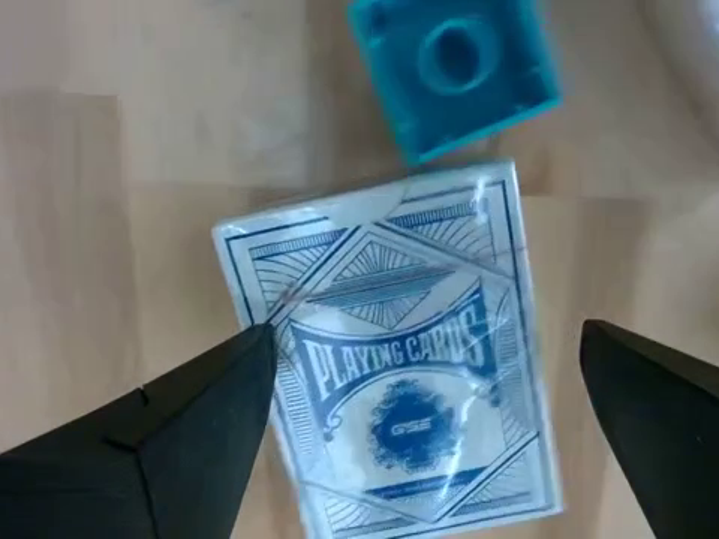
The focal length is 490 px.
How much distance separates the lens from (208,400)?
0.247 feet

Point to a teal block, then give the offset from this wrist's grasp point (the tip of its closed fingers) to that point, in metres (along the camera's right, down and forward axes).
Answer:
[457,68], offset (0.001, -0.057, -0.015)

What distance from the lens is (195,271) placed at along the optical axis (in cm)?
12.7

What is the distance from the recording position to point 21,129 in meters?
0.12

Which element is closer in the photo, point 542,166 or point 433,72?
point 433,72

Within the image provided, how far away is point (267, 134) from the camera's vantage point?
0.12m

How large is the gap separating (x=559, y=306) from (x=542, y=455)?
0.04 m

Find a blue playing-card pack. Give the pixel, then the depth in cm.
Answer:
[396, 360], 10.9 cm

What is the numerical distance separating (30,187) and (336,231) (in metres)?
0.08

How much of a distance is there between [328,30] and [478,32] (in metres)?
0.04

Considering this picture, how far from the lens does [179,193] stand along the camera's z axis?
0.12m

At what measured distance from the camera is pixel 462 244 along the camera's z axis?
10.3cm

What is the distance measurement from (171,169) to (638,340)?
110 mm

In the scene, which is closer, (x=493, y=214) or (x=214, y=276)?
(x=493, y=214)

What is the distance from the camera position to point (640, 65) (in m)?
0.11

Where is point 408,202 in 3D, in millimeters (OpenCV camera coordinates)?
(10, -14, 101)

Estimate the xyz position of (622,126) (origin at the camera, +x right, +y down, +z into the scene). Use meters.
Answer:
(0.064, -0.035, 0.114)

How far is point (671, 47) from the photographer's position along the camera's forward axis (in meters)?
0.11

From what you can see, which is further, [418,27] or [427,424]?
[427,424]
